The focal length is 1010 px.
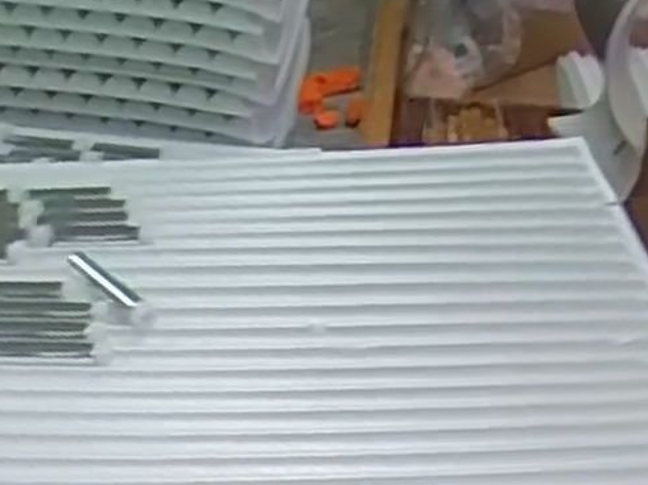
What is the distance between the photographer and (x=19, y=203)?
24.25 inches

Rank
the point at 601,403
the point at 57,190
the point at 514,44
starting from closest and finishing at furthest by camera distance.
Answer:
the point at 601,403
the point at 57,190
the point at 514,44

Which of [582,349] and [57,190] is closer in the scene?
[582,349]

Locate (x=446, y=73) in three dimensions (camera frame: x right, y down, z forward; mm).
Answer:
(238, -331, 2073)

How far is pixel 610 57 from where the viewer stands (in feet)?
4.442

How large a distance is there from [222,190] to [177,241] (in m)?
0.073

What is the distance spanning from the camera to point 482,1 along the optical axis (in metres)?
2.184

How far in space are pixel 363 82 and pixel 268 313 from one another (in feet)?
2.135

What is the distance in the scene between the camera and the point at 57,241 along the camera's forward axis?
0.582 meters

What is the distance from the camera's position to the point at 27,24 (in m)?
0.789

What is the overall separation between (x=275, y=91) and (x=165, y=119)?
0.097 metres

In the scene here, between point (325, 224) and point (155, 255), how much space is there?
0.107m

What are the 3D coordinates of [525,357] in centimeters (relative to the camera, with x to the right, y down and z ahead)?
(10.5, 6.1, 53.9)

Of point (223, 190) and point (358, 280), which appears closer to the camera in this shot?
point (358, 280)

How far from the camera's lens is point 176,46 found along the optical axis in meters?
0.795

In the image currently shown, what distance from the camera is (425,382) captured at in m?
0.517

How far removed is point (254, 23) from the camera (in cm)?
78.8

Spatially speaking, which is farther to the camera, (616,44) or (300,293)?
(616,44)

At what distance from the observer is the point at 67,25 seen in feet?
2.584

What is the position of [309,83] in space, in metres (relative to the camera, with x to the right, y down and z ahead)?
(-0.017, -0.171, 1.123)

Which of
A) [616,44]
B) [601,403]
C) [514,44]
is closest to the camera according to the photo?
[601,403]

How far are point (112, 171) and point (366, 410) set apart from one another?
0.886 feet

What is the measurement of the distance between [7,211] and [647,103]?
54.46 inches
